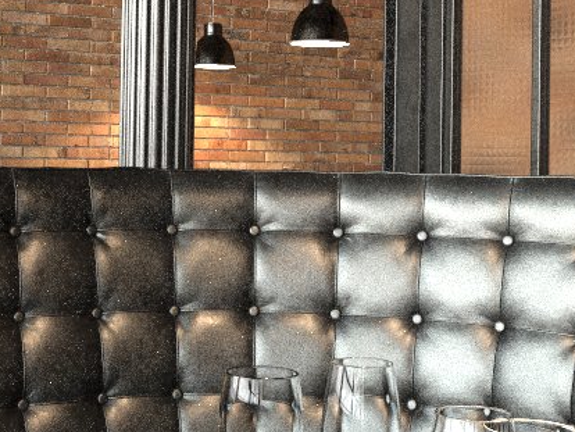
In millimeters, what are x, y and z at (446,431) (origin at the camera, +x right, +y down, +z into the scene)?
(142, 193, 1146)

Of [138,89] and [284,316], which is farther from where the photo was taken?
[138,89]

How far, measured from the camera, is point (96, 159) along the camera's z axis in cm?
746

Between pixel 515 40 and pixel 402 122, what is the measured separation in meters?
0.49

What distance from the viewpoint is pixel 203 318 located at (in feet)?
8.64

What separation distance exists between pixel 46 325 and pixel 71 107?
500cm

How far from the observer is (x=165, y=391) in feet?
8.53

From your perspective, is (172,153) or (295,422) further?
(172,153)

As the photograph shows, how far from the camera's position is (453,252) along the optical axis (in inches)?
102

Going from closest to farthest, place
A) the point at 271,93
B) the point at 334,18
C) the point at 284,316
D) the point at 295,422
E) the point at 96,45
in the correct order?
the point at 295,422 → the point at 284,316 → the point at 334,18 → the point at 96,45 → the point at 271,93

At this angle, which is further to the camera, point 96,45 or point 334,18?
point 96,45

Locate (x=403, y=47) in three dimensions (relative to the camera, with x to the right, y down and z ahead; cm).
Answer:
(34, -49, 363)

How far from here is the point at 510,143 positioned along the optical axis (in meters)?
3.29

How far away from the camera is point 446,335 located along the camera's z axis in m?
2.57

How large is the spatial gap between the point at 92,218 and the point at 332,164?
5.92 metres

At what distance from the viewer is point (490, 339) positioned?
2540 mm

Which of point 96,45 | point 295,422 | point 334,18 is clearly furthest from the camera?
point 96,45

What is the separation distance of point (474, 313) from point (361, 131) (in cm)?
607

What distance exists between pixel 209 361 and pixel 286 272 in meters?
0.25

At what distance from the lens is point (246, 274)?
266 centimetres

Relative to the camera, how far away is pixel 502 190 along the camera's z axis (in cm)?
258

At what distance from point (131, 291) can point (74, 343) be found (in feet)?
0.55

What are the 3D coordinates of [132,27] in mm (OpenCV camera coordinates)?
(-402, -491, 3162)
